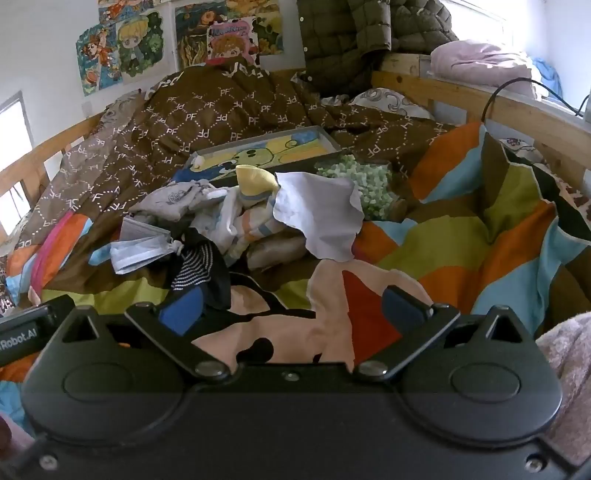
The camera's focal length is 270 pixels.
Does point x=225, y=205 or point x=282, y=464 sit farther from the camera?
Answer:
Point x=225, y=205 is more distant.
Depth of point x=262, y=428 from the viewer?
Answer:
That's 42 mm.
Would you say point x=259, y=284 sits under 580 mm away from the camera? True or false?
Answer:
true
